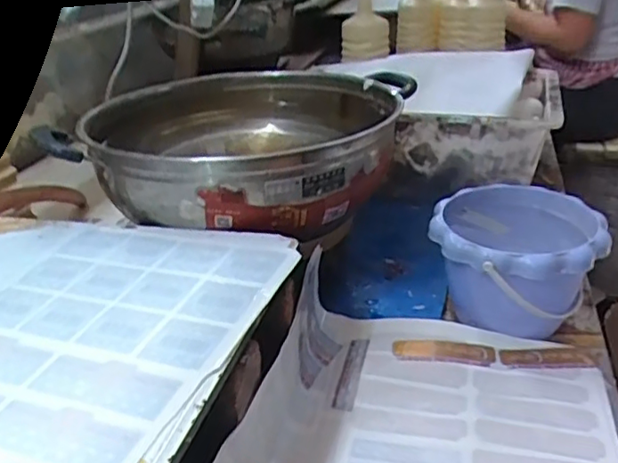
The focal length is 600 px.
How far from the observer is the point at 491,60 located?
1033 millimetres

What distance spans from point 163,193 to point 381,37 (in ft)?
2.549

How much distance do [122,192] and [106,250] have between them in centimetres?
6.3

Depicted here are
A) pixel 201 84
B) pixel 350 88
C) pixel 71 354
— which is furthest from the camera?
pixel 201 84

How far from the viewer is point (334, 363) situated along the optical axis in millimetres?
554

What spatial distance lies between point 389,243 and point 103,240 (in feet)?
1.178

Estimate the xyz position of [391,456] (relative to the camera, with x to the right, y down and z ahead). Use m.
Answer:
(0.064, 0.174, 0.467)

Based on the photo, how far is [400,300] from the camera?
0.638m

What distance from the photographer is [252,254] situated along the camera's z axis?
0.479 metres

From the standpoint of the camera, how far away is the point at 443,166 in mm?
792

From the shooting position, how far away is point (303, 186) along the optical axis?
1.676 feet

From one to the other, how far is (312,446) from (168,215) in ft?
0.745

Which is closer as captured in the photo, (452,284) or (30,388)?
(30,388)

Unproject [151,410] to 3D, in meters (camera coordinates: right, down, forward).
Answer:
(-0.089, 0.102, 0.343)

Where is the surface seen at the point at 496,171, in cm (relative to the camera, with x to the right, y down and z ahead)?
(24.2, -7.8, 78.0)

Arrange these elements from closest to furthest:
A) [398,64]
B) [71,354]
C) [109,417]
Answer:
[109,417], [71,354], [398,64]

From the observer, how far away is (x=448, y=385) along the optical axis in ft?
1.717

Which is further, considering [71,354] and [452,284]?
[452,284]

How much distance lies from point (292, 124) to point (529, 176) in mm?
317

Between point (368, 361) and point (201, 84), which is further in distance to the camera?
point (201, 84)

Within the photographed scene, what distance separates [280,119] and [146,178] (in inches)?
10.84

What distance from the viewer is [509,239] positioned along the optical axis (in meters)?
0.598

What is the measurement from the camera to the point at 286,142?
705 mm
